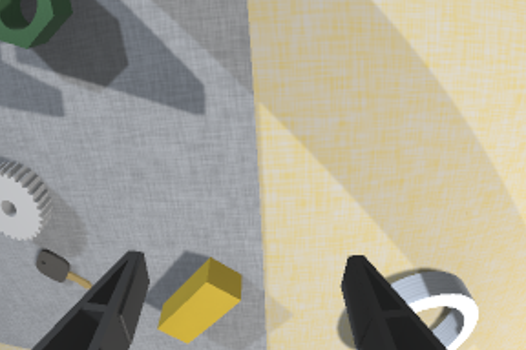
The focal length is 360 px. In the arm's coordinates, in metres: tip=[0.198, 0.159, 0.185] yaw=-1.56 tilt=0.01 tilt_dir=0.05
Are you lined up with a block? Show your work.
Block: pixel (201, 301)
Spot straight below the gripper: (247, 154)
Offset right in the picture ≈ -0.027 m
Offset up in the picture ≈ -0.089 m
Picture right, in the arm's axes = (cos(yaw), sin(yaw)) = (cos(-1.56), sin(-1.56)) = (0.011, -1.000)
Picture up, in the arm's axes = (-sin(yaw), cos(yaw)) = (1.000, 0.011)
Move = offset right × picture right + offset up × picture up = -0.027 × (0.011, -1.000) + (-0.089) × (1.000, 0.011) = (-0.089, 0.026) m
New position = tip + move = (0.198, 0.159) + (-0.089, 0.026) = (0.109, 0.185) m
Distance to move = √((-0.089)² + 0.026²) = 0.093 m
Lined up (within 0.02 m)? 0.093 ≥ 0.02, so no
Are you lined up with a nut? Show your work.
Nut: pixel (11, 10)
Spot straight below the gripper: (247, 154)
Offset right in the picture ≈ -0.122 m
Offset up in the picture ≈ 0.085 m
Picture right, in the arm's axes = (cos(yaw), sin(yaw)) = (cos(-1.56), sin(-1.56)) = (0.011, -1.000)
Picture up, in the arm's axes = (-sin(yaw), cos(yaw)) = (1.000, 0.011)
Move = offset right × picture right + offset up × picture up = -0.122 × (0.011, -1.000) + 0.085 × (1.000, 0.011) = (0.084, 0.123) m
New position = tip + move = (0.198, 0.159) + (0.084, 0.123) = (0.282, 0.282) m
Distance to move = √(0.084² + 0.123²) = 0.149 m
Lined up (within 0.02 m)? 0.149 ≥ 0.02, so no
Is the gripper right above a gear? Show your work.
Gear: pixel (22, 194)
Spot straight below the gripper: (247, 154)
Offset right in the picture ≈ -0.134 m
Offset up in the picture ≈ -0.021 m
Picture right, in the arm's axes = (cos(yaw), sin(yaw)) = (cos(-1.56), sin(-1.56)) = (0.011, -1.000)
Picture up, in the arm's axes = (-sin(yaw), cos(yaw)) = (1.000, 0.011)
Move = offset right × picture right + offset up × picture up = -0.134 × (0.011, -1.000) + (-0.021) × (1.000, 0.011) = (-0.022, 0.134) m
New position = tip + move = (0.198, 0.159) + (-0.022, 0.134) = (0.176, 0.293) m
Distance to move = √((-0.022)² + 0.134²) = 0.136 m
Lined up (within 0.02 m)? 0.136 ≥ 0.02, so no
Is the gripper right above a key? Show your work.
Key: pixel (57, 268)
Spot straight below the gripper: (247, 154)
Offset right in the picture ≈ -0.136 m
Offset up in the picture ≈ -0.091 m
Picture right, in the arm's axes = (cos(yaw), sin(yaw)) = (cos(-1.56), sin(-1.56)) = (0.011, -1.000)
Picture up, in the arm's axes = (-sin(yaw), cos(yaw)) = (1.000, 0.011)
Move = offset right × picture right + offset up × picture up = -0.136 × (0.011, -1.000) + (-0.091) × (1.000, 0.011) = (-0.092, 0.135) m
New position = tip + move = (0.198, 0.159) + (-0.092, 0.135) = (0.106, 0.294) m
Distance to move = √((-0.092)² + 0.135²) = 0.163 m
Lined up (within 0.02 m)? 0.163 ≥ 0.02, so no
